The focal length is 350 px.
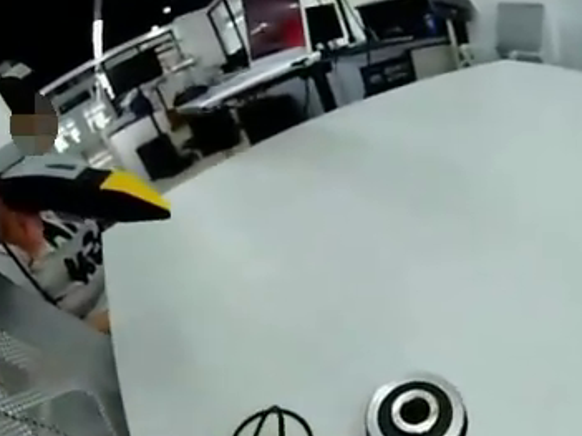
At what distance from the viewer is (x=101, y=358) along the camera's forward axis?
0.796 ft

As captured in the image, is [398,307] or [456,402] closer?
[456,402]

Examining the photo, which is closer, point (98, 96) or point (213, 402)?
point (213, 402)

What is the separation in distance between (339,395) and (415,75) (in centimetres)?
233.8

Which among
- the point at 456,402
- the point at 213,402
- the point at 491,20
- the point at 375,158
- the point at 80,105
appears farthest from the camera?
the point at 80,105

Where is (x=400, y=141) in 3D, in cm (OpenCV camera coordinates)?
(13.8, -10.1, 42.7)

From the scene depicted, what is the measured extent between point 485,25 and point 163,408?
2.605 meters

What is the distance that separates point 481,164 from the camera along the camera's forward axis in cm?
31.8

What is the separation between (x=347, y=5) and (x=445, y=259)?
13.134 feet

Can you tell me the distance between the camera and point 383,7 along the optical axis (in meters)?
2.721

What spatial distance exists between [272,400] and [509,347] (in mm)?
129

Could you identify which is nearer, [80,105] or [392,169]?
[392,169]

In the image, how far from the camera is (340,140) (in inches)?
19.54

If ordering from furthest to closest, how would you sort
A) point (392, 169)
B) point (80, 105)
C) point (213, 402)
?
1. point (80, 105)
2. point (392, 169)
3. point (213, 402)

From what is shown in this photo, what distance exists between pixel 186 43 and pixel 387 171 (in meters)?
5.485

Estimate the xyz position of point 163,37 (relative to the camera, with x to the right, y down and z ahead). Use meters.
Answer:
(-1.892, -2.885, 4.669)

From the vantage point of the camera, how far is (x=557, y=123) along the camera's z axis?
14.71 inches

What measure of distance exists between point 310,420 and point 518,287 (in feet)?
0.470

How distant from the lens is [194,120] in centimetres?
375.6

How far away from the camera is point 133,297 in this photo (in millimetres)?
299

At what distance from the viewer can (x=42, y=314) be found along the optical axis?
0.226m

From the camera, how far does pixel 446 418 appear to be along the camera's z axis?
0.363 ft

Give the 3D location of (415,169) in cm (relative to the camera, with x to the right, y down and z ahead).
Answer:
(12.7, -5.3, 34.5)
